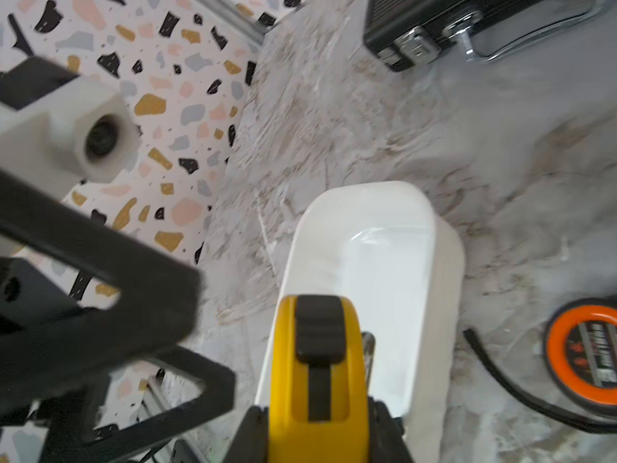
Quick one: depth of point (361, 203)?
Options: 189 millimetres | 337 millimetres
337 millimetres
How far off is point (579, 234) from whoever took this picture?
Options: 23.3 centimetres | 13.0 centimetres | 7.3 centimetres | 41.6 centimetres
23.3 centimetres
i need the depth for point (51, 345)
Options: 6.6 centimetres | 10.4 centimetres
6.6 centimetres
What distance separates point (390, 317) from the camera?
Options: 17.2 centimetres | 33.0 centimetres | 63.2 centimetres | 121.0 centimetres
33.0 centimetres
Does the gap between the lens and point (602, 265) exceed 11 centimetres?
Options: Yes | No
Yes
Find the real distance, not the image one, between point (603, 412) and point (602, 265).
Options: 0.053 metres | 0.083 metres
0.083 metres
